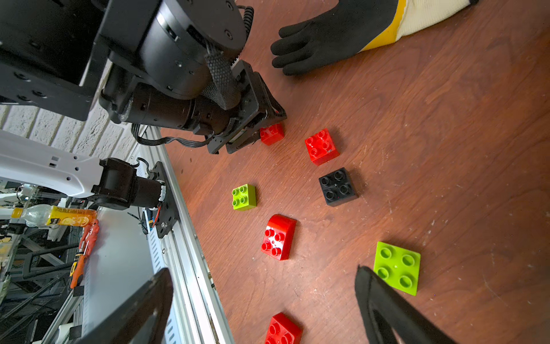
Viewing the camera frame through a mirror by mistake, on which side of the gripper would the square red brick at pixel <321, 147> seem to be, right or left?
Answer: Left.
Tearing strips off a print of this image starting at its top, which of the square red brick at pixel <321, 147> or the flat lime green brick at pixel <397, 268> is torn away first?
Answer: The square red brick.
Is a left pan the correct fix for the flat lime green brick at pixel <397, 268> being off-centre?
Answer: No.
Would a leftward sideways sweep of the gripper, in the camera's view, be the direction that could clip the flat lime green brick at pixel <397, 268>?
Answer: No.
